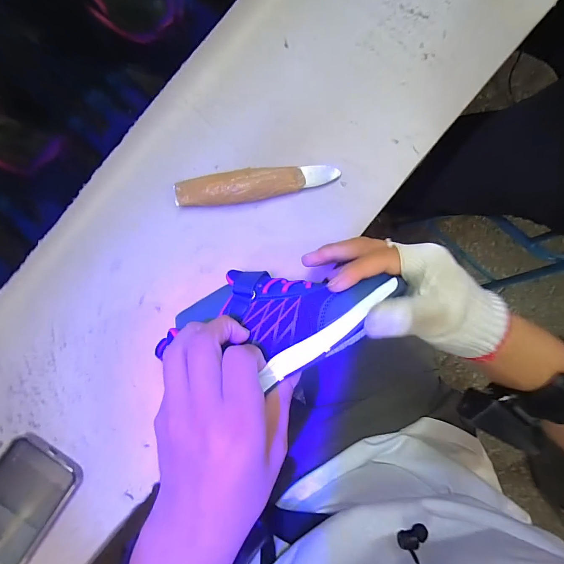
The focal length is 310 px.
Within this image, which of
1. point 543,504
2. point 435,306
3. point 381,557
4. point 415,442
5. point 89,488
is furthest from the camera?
point 543,504

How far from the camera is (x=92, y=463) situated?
323mm

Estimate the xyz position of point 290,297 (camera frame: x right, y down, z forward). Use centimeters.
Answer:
(0.7, 1.3, 25.8)

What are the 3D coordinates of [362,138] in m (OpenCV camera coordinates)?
(0.086, -0.152, 0.333)

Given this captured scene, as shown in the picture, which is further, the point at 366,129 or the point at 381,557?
the point at 366,129

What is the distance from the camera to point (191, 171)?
0.34 metres

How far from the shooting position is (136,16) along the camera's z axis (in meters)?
0.33

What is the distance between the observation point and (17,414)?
327 millimetres

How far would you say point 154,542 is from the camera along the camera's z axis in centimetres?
19.9

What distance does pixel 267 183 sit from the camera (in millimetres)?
312

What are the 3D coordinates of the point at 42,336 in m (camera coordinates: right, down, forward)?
(-0.250, 0.057, 0.327)

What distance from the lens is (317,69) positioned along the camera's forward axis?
334mm

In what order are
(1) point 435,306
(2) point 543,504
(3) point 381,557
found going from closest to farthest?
(1) point 435,306 < (3) point 381,557 < (2) point 543,504

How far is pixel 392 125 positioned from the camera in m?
0.33

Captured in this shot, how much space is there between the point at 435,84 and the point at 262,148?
0.19m

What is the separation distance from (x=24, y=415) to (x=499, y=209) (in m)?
0.75

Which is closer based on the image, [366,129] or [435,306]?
[435,306]

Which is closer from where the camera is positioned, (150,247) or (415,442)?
(150,247)

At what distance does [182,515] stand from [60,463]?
0.680ft

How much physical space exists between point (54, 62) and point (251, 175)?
0.29 metres

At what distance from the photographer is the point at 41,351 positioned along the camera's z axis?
32.6 cm

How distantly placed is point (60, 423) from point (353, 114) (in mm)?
449

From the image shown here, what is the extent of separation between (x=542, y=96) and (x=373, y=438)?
0.55 metres
